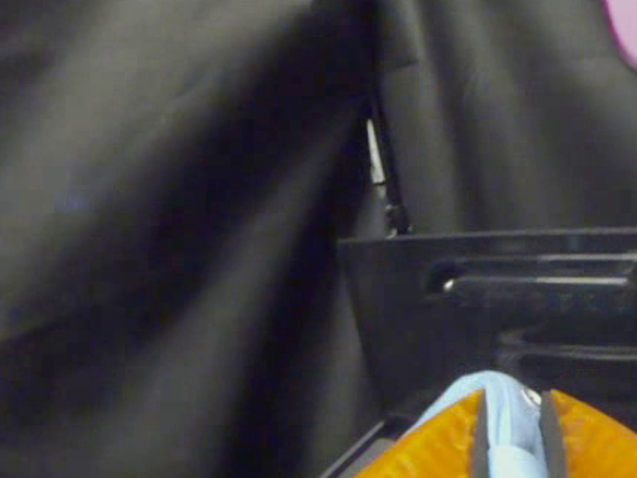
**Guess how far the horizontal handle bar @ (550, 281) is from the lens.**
27.6cm

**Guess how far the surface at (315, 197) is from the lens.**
52.2cm

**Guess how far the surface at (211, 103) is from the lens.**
44.1cm

